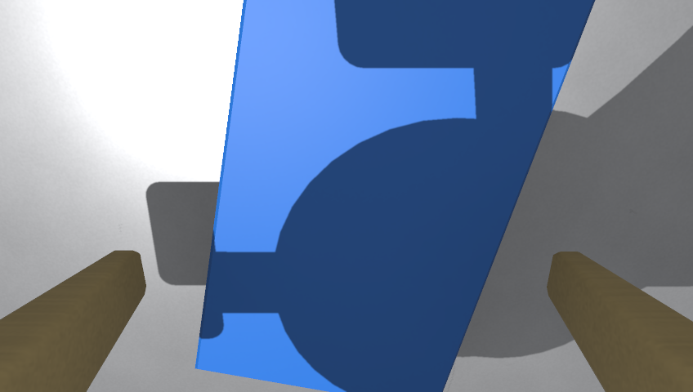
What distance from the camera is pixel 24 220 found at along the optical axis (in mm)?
134

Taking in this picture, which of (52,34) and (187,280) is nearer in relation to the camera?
(52,34)

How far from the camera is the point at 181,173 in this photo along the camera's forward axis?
0.422 ft

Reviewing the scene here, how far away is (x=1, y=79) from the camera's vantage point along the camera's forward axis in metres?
0.12

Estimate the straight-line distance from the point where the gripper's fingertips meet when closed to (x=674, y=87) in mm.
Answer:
96

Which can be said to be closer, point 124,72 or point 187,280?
point 124,72

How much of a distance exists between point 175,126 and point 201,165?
0.01 m

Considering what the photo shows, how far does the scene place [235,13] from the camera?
11.3 centimetres

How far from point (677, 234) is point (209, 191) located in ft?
0.44

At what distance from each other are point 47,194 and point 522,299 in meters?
0.14

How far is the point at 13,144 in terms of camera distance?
126mm

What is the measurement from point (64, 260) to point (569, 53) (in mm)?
144

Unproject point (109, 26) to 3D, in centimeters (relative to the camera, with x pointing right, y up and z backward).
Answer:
(-5.8, 4.1, -11.5)

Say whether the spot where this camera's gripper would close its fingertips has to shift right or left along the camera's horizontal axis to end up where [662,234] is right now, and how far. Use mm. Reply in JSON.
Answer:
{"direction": "right", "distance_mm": 91}

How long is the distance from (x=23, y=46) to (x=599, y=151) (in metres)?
0.15

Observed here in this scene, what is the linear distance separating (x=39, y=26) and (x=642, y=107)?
15.3 centimetres

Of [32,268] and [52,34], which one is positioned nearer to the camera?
[52,34]

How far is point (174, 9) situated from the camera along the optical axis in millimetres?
113

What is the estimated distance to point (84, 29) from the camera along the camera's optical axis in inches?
4.52

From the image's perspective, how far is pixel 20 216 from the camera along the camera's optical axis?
5.26 inches

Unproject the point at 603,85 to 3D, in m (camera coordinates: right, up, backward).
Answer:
(0.065, 0.028, -0.120)

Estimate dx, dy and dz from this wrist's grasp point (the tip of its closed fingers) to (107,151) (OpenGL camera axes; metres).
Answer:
(-0.065, 0.030, -0.015)

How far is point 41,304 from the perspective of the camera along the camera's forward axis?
8.5 cm

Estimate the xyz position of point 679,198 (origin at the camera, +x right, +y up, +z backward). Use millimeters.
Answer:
(93, -1, -131)
